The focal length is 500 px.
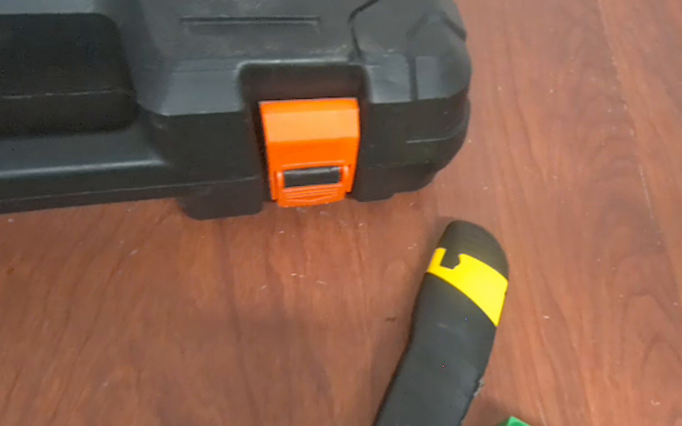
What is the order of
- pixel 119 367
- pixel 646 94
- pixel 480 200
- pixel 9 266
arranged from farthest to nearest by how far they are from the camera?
pixel 646 94 > pixel 480 200 > pixel 9 266 > pixel 119 367

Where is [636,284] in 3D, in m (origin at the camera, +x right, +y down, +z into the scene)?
(0.158, 0.035, 0.241)

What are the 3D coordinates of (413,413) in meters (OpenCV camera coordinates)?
(0.029, 0.075, 0.188)

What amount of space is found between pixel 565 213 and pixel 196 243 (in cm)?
19.0

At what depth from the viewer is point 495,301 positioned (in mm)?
216

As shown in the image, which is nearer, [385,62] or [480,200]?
[385,62]

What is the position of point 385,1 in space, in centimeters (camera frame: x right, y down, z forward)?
(2.0, -7.6, 21.1)

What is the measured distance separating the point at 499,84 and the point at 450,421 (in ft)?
0.659

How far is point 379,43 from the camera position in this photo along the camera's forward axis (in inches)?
7.83

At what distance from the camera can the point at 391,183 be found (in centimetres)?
23.7

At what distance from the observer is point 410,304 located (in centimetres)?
22.9

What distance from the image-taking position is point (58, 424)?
0.199m

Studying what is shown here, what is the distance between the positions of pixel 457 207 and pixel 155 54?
14.7 centimetres

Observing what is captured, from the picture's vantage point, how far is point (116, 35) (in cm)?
21.0

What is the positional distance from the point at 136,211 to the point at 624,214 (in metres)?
0.252

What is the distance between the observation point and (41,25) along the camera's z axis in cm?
20.6

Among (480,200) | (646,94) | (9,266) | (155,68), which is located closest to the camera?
(155,68)

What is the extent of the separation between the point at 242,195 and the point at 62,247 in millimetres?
81

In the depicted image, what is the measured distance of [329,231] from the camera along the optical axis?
0.812 ft

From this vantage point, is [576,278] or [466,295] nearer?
[466,295]

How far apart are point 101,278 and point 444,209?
0.522ft

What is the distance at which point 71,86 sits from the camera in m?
0.226

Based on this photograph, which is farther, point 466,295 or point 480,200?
point 480,200
